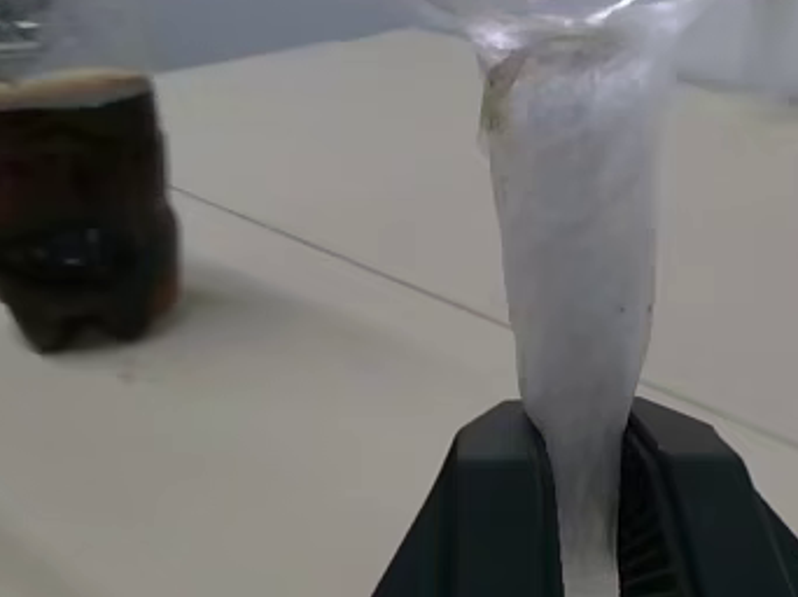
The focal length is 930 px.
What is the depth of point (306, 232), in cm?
40.9
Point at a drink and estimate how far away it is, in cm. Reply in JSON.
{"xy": [57, 164], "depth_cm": 28.1}
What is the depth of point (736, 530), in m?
0.070
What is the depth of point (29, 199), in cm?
28.3
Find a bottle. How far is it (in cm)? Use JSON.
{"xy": [36, 66], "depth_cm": 27.2}
